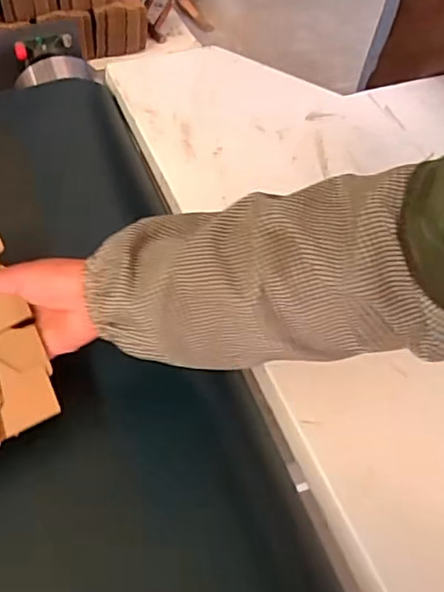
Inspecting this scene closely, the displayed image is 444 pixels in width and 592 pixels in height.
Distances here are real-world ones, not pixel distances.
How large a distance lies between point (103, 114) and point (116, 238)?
1.465 feet

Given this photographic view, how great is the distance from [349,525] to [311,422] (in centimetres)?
8.1

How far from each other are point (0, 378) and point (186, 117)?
48.5 centimetres

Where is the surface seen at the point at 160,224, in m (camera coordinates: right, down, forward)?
(-0.050, -0.058, 0.464)

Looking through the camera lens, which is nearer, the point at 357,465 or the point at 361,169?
the point at 357,465

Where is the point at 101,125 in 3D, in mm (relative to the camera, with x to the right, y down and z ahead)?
(-175, -250, 816)

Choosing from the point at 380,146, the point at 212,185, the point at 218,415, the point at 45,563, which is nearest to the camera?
the point at 45,563

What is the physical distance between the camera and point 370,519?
1.808 ft

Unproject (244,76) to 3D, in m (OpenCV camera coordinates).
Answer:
(0.035, -0.346, 0.898)

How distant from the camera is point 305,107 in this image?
85.6 centimetres

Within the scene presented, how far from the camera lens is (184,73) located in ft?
2.920

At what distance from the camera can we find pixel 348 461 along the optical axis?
56.6 cm

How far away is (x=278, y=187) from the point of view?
745 mm

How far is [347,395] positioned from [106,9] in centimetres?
212.5

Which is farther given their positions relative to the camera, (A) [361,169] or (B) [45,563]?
(A) [361,169]

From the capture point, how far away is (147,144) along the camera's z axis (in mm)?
787

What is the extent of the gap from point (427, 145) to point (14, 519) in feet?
2.157

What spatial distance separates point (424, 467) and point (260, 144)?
1.434 feet

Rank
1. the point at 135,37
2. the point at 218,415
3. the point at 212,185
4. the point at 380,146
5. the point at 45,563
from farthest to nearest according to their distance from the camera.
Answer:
the point at 135,37
the point at 380,146
the point at 212,185
the point at 218,415
the point at 45,563

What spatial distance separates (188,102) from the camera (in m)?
0.849

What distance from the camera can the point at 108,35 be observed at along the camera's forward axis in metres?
2.266

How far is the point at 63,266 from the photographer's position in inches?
18.33

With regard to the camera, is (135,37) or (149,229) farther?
(135,37)
